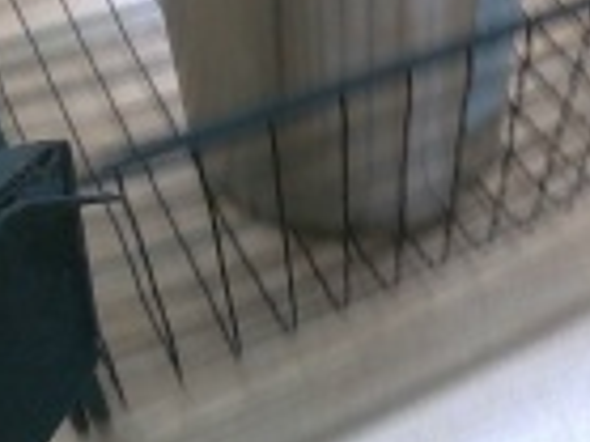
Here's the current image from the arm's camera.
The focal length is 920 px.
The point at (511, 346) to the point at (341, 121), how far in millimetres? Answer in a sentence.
Taking depth into account, the point at (511, 346) and the point at (341, 121) are 67mm apart.
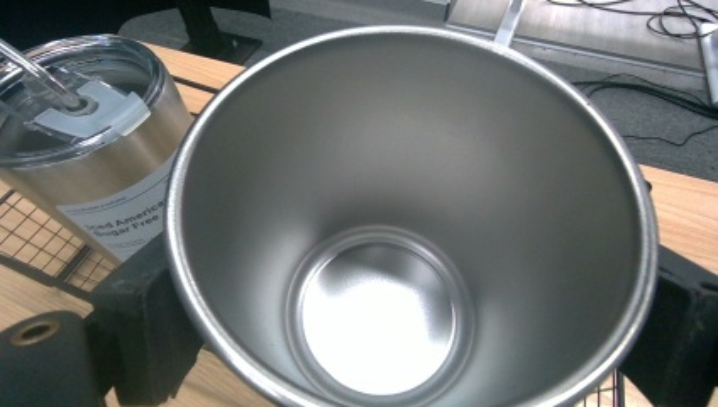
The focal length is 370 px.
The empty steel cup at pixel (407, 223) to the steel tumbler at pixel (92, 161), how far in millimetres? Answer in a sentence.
Taking depth into account, the empty steel cup at pixel (407, 223) and the steel tumbler at pixel (92, 161) are 134mm apart.
